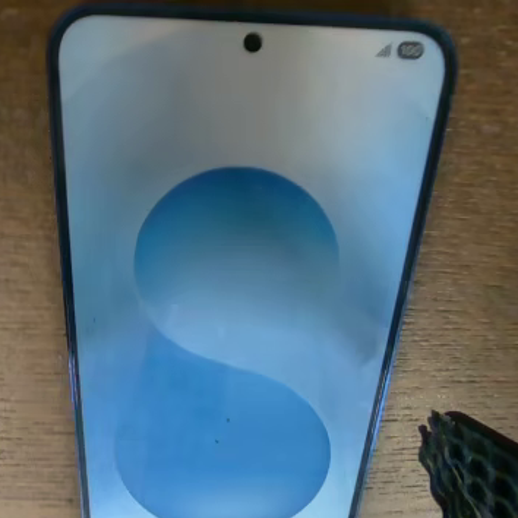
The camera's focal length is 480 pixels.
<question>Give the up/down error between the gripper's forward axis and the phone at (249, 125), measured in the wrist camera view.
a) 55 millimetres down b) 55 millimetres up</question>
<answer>b) 55 millimetres up</answer>
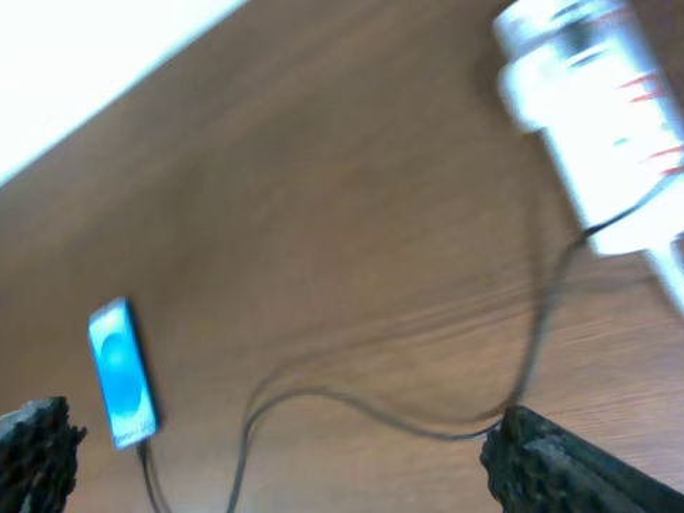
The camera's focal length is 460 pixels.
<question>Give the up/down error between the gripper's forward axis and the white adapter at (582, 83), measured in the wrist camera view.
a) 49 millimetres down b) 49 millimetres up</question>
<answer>b) 49 millimetres up</answer>
